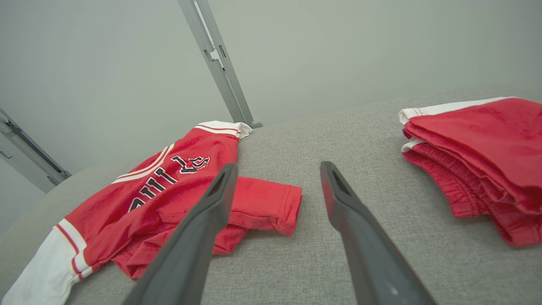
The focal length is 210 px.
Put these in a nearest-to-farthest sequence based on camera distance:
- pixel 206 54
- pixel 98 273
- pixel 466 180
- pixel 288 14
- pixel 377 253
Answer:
pixel 377 253 < pixel 466 180 < pixel 98 273 < pixel 288 14 < pixel 206 54

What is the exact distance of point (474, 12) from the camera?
0.49m

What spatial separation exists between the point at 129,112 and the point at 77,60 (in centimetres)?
23.3

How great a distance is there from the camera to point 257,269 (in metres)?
0.19

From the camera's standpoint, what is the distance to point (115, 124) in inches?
33.36

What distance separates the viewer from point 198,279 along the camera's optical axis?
0.06 m

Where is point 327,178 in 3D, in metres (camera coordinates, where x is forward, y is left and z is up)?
(0.098, -0.027, -0.013)

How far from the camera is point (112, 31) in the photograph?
0.63m

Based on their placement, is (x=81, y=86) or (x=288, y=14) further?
(x=81, y=86)

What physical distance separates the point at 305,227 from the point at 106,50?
847mm

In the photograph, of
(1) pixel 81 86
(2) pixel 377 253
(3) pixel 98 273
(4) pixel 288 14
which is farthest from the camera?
(1) pixel 81 86

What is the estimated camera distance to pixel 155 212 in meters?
0.24

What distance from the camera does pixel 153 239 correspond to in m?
0.20

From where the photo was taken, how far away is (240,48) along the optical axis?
2.043 ft

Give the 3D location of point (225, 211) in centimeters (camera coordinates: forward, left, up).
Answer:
(8.6, 1.8, -2.5)

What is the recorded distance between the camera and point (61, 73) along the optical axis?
2.409 ft

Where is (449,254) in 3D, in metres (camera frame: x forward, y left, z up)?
(0.154, -0.137, -0.079)

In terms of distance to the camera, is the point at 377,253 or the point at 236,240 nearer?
the point at 377,253

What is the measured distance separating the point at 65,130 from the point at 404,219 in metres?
1.26

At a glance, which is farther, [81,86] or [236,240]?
[81,86]

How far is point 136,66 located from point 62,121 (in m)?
0.51

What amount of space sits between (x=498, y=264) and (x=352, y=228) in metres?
0.16

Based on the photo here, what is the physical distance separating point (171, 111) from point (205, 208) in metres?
0.81
